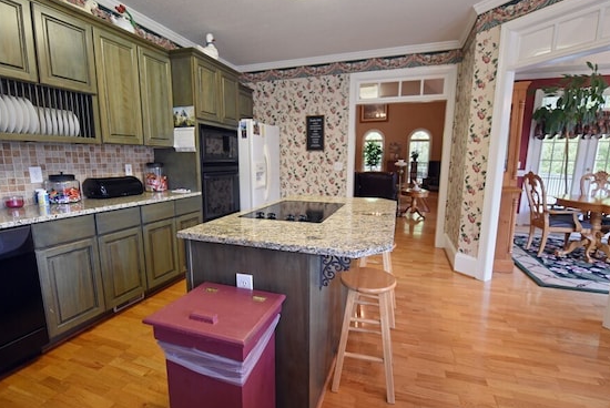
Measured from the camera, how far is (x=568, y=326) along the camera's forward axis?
2.16 m

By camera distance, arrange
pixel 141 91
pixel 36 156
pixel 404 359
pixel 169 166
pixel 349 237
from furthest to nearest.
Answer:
pixel 169 166, pixel 141 91, pixel 36 156, pixel 404 359, pixel 349 237

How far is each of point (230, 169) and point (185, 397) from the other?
2647 millimetres

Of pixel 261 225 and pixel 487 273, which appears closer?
pixel 261 225

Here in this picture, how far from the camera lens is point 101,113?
227cm

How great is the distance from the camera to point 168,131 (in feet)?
9.46

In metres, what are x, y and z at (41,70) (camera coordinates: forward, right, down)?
(1.89, -1.72, -0.87)

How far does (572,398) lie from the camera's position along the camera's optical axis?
1.52 meters

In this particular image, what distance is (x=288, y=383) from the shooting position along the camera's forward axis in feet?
4.39

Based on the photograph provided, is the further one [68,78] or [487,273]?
[487,273]

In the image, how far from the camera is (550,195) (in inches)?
200

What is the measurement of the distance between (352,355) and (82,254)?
186cm

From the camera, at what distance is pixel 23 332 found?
5.55 ft

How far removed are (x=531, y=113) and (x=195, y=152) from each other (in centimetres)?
536

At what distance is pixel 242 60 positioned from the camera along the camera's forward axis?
166 inches

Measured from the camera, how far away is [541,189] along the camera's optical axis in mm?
3618

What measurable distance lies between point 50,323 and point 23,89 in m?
1.59

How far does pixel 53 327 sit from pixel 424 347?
239 centimetres

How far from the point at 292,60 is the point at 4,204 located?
355 centimetres

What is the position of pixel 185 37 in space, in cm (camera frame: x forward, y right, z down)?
(344, -141, -198)

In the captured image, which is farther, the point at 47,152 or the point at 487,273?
the point at 487,273

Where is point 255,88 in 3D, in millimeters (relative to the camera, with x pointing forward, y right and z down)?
(4522, -769, -1807)

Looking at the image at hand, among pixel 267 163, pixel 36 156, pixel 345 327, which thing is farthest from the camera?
pixel 267 163
